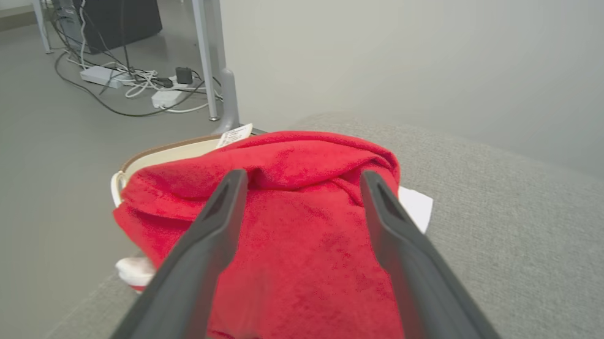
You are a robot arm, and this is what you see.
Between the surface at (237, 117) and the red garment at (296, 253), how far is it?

Around 87.3 centimeters.

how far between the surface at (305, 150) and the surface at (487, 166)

Around 24.3 centimeters.

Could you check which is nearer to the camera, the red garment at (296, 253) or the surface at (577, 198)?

The red garment at (296, 253).

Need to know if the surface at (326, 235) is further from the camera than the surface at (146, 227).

Nope.

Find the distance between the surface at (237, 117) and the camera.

Around 96.3 centimeters.

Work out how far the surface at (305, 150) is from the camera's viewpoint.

Around 17.3 centimeters.

